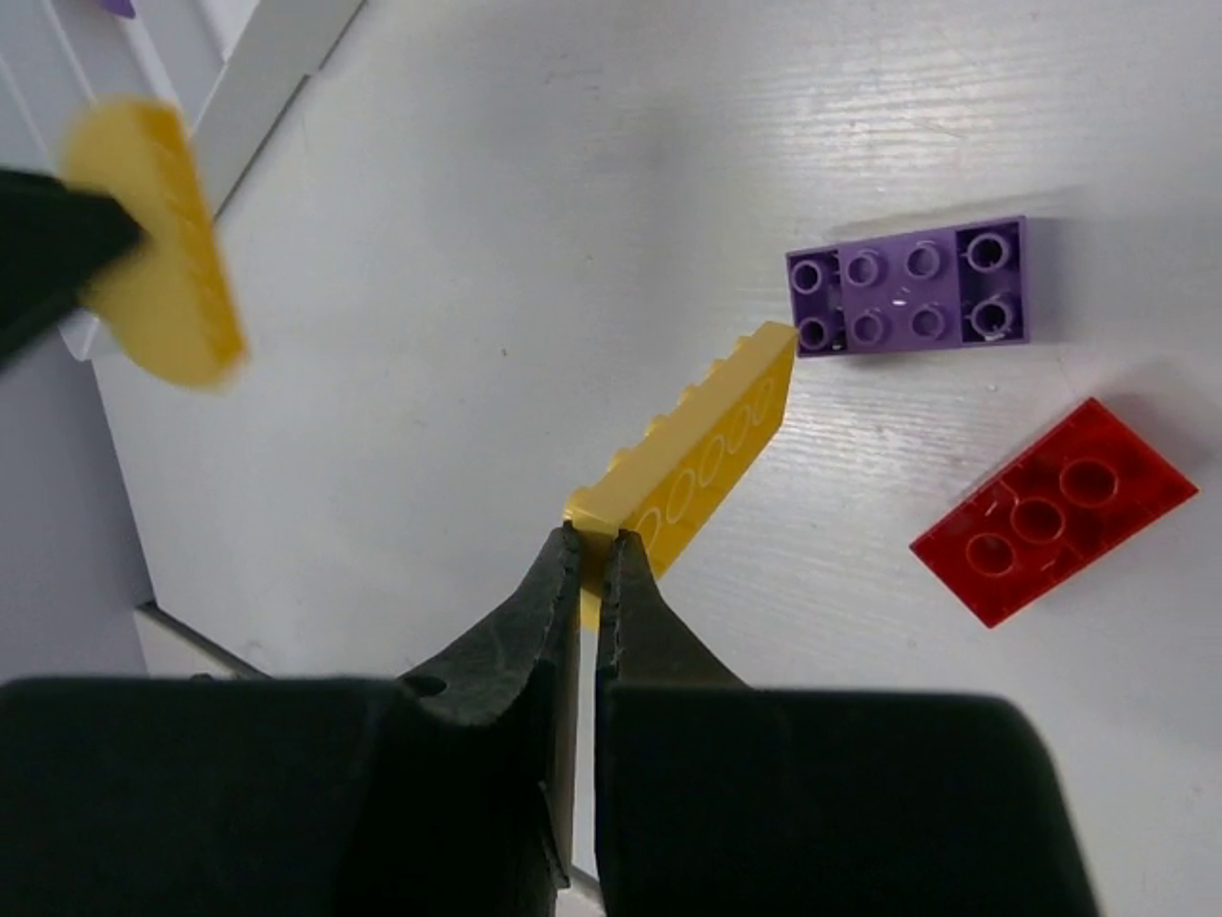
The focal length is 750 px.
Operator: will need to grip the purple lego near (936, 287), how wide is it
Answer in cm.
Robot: 3.1 cm
